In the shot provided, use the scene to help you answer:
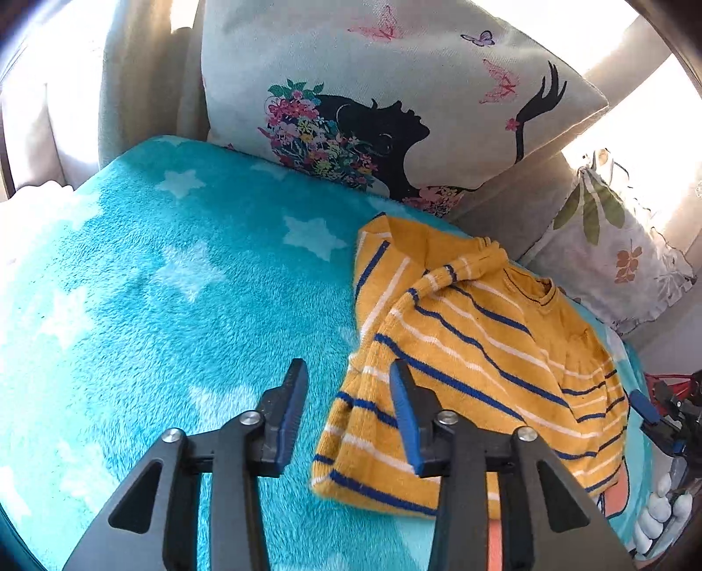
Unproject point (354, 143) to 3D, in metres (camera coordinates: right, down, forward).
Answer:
(0.005, -0.135, 0.215)

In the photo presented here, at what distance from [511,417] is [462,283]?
0.370 feet

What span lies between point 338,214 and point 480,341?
174 millimetres

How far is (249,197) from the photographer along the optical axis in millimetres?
232

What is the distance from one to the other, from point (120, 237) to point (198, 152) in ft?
0.50

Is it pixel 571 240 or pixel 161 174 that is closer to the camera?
pixel 161 174

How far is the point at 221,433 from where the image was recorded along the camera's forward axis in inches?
2.58

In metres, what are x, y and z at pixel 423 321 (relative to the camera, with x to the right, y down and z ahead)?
(0.050, 0.018, 0.177)

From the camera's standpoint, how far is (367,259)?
20.3cm

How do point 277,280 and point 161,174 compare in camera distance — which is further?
point 161,174

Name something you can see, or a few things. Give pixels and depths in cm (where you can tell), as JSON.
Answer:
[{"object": "leaf-print pillow", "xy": [614, 246]}, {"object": "small yellow sweater", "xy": [483, 365], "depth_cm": 17.1}, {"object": "turquoise star blanket", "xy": [176, 286], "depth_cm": 15.9}]

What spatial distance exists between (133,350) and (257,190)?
7.27 inches

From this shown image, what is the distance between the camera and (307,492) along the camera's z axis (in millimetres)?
118

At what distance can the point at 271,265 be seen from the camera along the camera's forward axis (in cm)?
19.7

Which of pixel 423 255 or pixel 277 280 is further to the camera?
pixel 423 255

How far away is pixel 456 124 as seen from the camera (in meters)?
0.18

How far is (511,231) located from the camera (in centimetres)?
35.6

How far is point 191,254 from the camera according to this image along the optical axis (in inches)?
7.00
